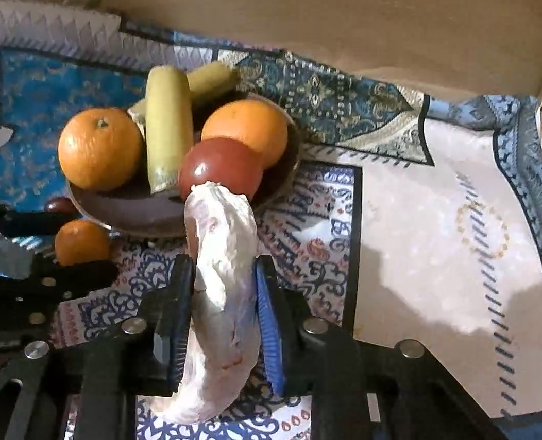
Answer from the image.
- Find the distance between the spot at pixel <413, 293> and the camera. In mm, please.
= 178
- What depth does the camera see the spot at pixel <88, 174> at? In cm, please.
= 19.3
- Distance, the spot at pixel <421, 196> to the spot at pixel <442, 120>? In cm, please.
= 11.9
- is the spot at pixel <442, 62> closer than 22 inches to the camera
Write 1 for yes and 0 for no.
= 1
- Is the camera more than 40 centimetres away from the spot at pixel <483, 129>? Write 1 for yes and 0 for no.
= 0
